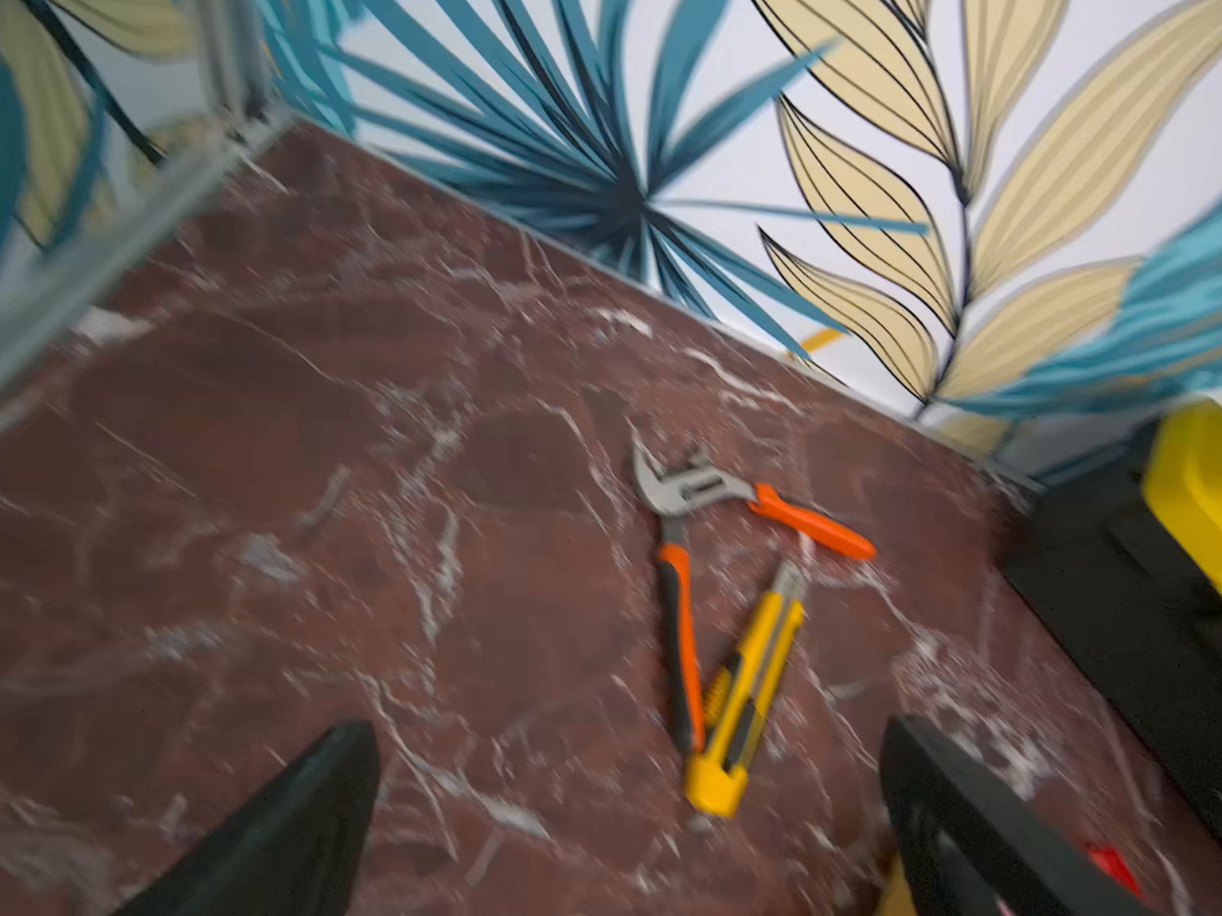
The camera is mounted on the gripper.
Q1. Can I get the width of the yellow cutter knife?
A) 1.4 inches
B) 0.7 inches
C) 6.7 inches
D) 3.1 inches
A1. A) 1.4 inches

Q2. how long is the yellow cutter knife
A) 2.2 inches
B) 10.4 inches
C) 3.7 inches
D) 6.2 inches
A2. D) 6.2 inches

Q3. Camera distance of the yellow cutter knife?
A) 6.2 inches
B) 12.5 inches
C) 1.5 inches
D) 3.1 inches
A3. B) 12.5 inches

